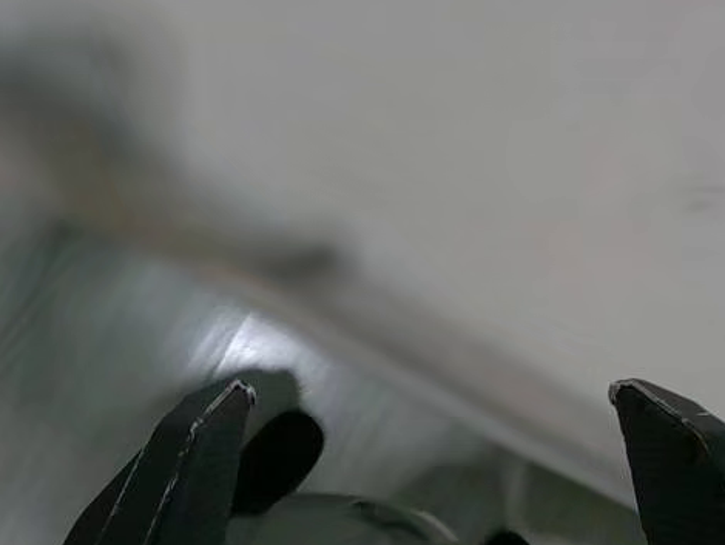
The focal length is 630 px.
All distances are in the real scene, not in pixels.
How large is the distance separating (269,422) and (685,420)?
618mm

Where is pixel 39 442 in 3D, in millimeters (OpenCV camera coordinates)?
(-313, 164, 612)

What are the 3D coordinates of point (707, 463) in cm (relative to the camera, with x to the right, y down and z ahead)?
(4.5, 2.5, 7.9)

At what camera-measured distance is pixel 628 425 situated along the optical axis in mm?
103

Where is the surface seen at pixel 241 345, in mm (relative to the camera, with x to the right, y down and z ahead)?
(-128, 77, 665)

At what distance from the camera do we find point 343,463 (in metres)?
0.698

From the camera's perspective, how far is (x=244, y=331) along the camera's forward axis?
66.5 cm

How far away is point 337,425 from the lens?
69.9 cm

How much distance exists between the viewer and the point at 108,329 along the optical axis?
62.5cm

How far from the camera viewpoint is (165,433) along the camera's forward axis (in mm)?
86

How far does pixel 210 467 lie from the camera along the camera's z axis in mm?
90

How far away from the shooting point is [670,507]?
0.286 feet

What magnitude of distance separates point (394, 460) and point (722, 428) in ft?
2.140

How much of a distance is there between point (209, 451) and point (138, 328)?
0.585 meters

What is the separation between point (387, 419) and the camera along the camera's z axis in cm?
70.7
